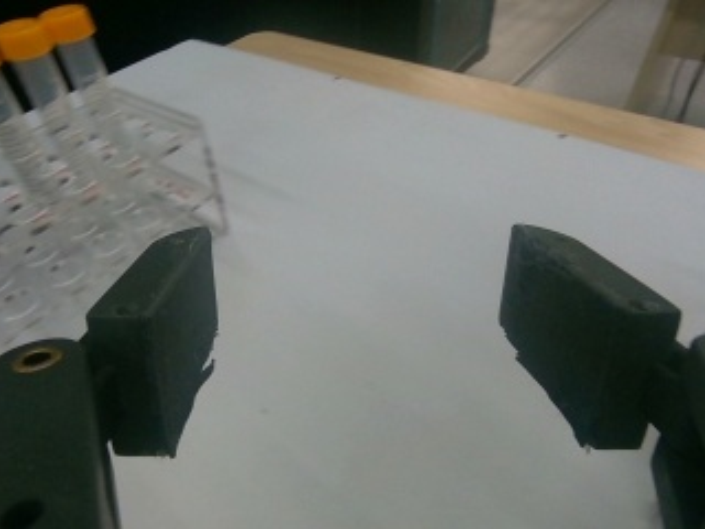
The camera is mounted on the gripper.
Which object, point (538, 54) or the bare white table @ (388, 199), has more distance to the camera? Answer: point (538, 54)
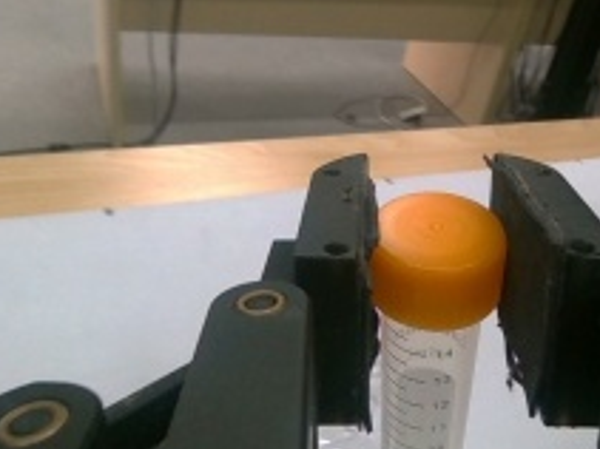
Which object, point (493, 109) or point (200, 174), has more distance to the camera? Answer: point (493, 109)
